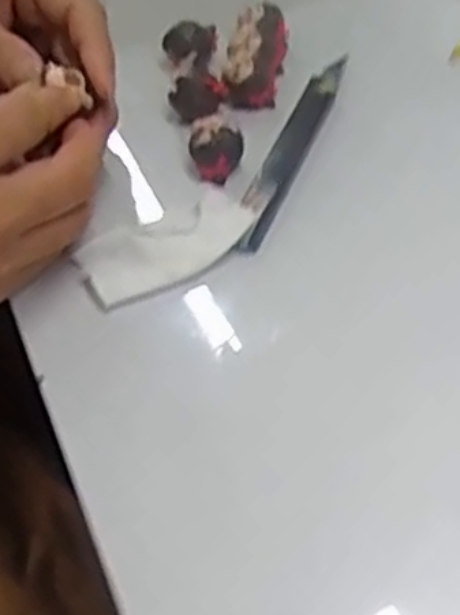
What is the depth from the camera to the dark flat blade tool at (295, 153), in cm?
43.4
